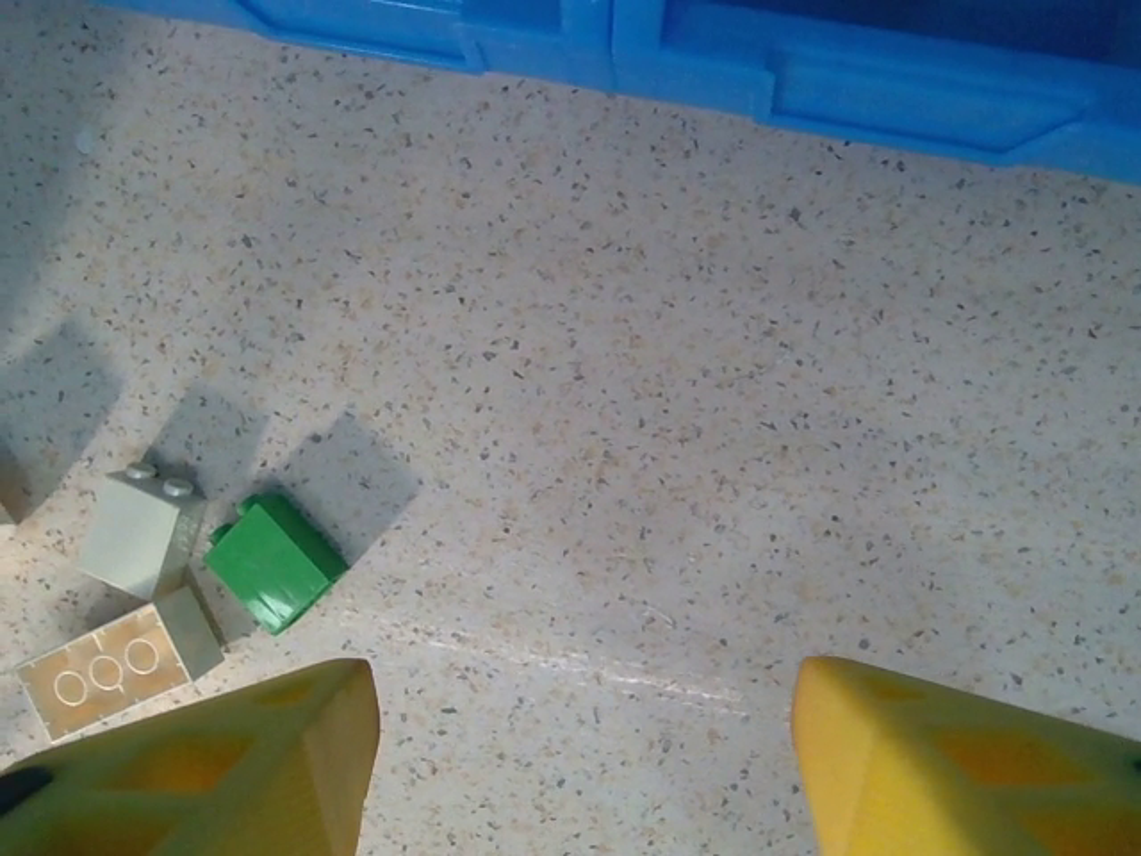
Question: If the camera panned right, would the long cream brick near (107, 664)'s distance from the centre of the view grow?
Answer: yes

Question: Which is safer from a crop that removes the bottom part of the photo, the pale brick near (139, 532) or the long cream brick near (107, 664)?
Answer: the pale brick

